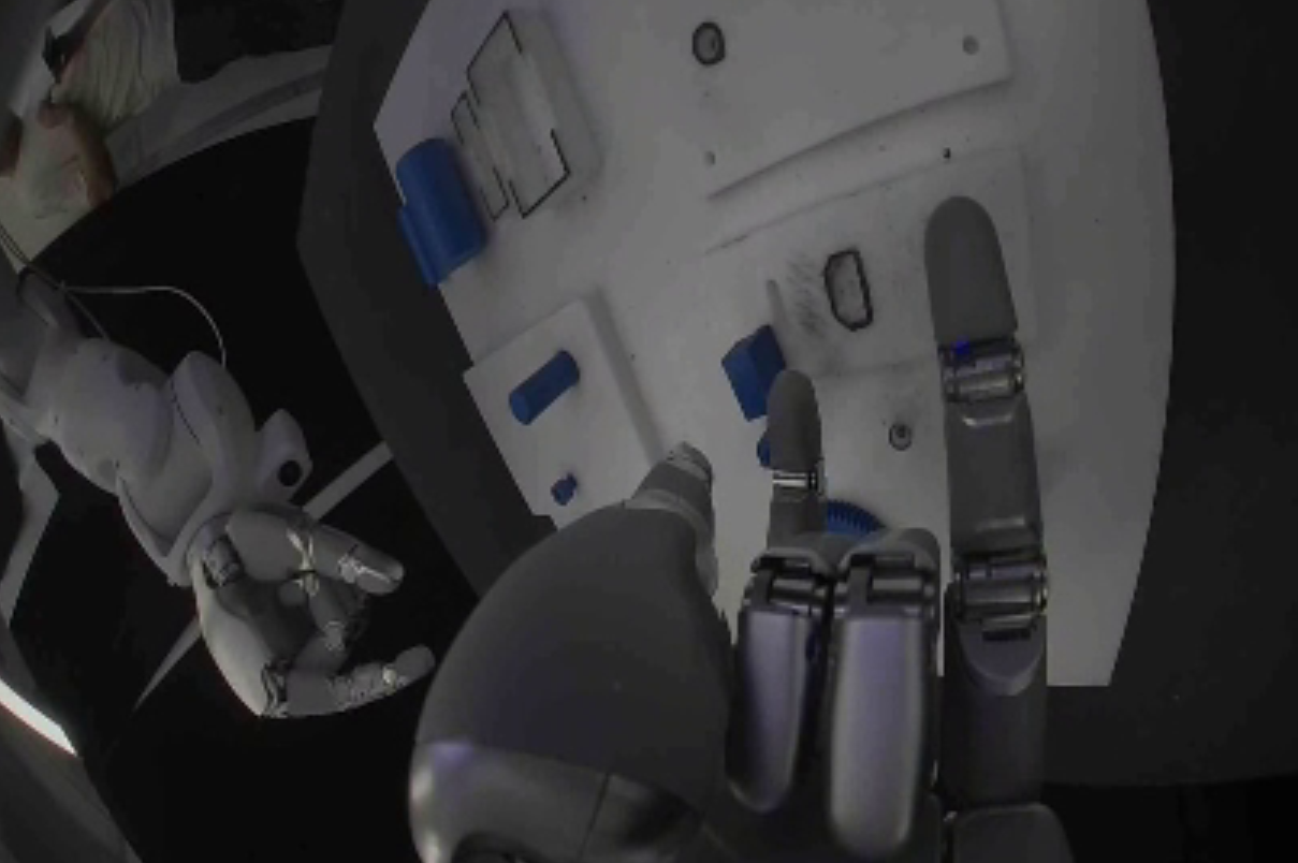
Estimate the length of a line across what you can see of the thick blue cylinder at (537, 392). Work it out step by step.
Real size ≈ 4.0 cm
Edges: (513, 413), (575, 362)
Size in the image = √((575 - 513)² + (413 - 362)²) = 80 px
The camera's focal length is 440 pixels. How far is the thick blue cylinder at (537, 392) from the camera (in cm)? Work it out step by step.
Depth = focal length · real size / size in the image = 440 · 4.0 / 80 = 22.0 cm
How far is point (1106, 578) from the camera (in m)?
0.15
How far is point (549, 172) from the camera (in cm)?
16.6
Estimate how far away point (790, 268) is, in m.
0.15
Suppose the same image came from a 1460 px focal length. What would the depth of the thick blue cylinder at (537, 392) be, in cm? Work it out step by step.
Depth = focal length · real size / size in the image = 1460 · 4.0 / 80 = 73.0 cm
